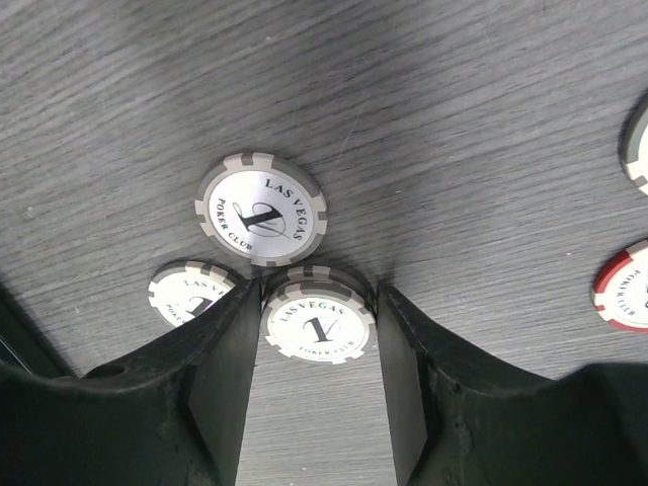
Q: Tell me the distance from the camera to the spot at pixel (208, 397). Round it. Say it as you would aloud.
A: eight centimetres
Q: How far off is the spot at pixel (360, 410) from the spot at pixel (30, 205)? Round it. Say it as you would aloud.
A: fifteen centimetres
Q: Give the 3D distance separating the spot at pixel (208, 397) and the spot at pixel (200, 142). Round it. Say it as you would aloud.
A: seven centimetres
